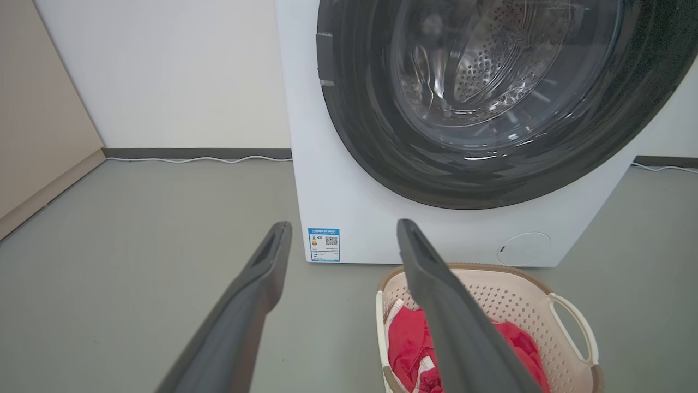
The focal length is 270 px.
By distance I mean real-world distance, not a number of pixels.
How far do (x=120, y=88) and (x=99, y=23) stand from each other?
206 millimetres

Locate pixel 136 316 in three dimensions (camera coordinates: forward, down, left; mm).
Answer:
(545, 225, 446)

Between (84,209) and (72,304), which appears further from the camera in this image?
(84,209)

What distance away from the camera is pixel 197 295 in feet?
1.97

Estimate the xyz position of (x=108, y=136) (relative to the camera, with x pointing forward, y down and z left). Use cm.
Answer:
(103.6, -29.4, 96.4)

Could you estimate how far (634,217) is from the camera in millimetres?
884

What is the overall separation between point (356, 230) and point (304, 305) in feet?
0.67

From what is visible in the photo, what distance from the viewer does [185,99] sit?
87.8cm

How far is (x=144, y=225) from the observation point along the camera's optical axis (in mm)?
785

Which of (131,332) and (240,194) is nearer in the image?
(131,332)

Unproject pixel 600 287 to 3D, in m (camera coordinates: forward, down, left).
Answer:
(0.654, 0.199, -0.642)

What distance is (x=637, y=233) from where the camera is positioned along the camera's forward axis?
32.32 inches

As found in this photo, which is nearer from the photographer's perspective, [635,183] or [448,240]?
[448,240]

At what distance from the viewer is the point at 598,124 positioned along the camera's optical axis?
394mm

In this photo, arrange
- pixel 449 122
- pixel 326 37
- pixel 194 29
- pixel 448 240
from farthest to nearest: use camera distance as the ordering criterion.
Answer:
1. pixel 194 29
2. pixel 448 240
3. pixel 449 122
4. pixel 326 37

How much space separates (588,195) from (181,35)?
1184 millimetres

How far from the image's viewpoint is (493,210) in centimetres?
54.8

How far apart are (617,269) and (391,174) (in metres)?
0.73

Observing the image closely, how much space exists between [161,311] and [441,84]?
713 mm

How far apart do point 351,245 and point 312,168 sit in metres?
0.21

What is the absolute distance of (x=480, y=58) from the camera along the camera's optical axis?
411mm

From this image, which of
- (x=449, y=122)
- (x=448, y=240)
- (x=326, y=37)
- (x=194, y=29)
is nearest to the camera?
(x=326, y=37)

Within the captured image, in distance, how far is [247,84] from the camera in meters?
0.86
